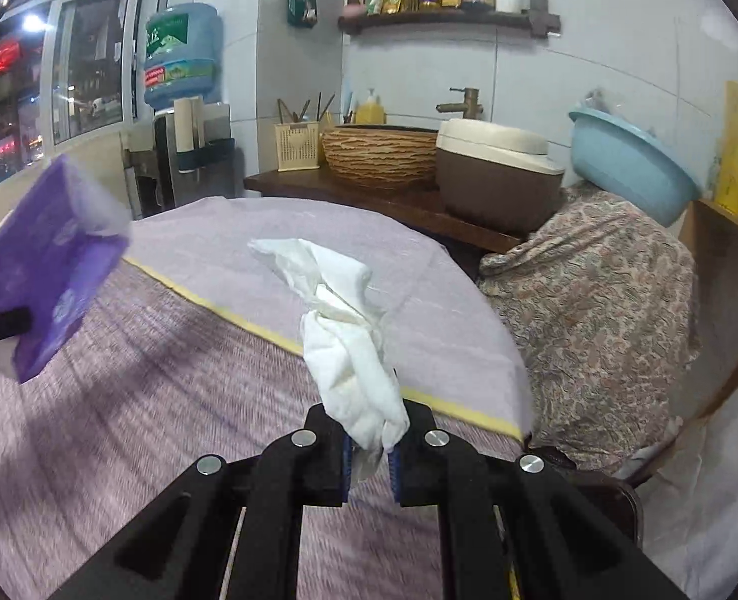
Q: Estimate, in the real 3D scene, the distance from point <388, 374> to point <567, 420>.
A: roughly 65.2 centimeters
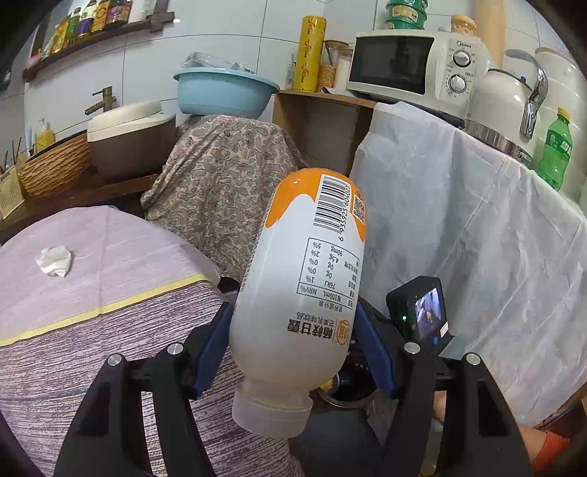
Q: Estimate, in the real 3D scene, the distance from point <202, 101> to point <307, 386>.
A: roughly 67.6 centimeters
